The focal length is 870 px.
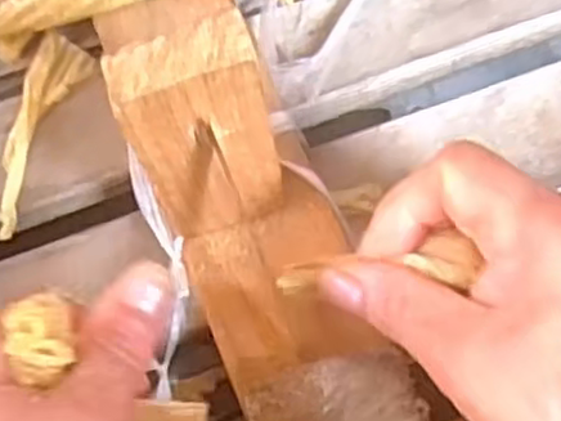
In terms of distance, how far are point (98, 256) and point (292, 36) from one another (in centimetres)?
13.0

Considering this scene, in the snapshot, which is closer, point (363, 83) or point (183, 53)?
point (183, 53)

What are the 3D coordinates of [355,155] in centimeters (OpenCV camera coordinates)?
(3.2, -2.3, 36.6)

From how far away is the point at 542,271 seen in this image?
9.21 inches

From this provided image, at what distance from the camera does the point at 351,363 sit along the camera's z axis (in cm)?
29.6

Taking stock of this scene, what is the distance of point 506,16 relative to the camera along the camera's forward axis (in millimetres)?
389

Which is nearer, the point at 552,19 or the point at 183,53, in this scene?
the point at 183,53

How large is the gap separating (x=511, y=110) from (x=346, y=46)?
77mm

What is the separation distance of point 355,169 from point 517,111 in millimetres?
75

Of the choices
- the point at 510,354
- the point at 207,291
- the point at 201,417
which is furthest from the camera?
the point at 207,291

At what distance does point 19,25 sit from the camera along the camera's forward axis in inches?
14.67

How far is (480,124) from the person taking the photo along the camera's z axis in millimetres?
370

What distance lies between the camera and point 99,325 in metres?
0.263

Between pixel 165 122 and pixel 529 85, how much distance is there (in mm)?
190

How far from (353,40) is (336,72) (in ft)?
0.065

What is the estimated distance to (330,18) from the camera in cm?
39.6

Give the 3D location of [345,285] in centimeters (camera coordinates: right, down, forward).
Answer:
(2.1, 2.4, 27.9)

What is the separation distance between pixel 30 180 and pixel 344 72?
0.141 m

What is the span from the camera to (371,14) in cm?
39.7

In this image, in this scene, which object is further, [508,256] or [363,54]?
[363,54]

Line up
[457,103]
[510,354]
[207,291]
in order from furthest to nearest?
[457,103] > [207,291] > [510,354]

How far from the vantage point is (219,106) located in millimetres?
255

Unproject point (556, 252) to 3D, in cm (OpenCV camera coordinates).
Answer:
(7.4, 1.1, 23.3)
